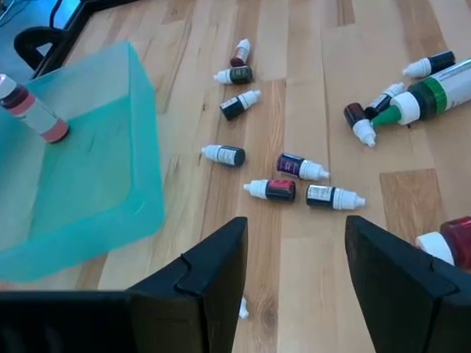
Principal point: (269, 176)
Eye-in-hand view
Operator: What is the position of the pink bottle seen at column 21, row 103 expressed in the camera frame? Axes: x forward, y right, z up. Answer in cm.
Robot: (38.2, -29.6, 8.7)
